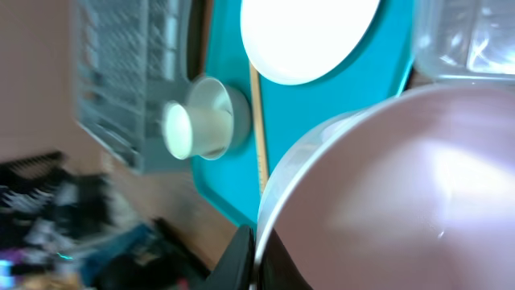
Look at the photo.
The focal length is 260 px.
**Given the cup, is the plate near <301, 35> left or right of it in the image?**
right

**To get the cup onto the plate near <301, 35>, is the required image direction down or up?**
up

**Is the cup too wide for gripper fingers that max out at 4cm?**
yes

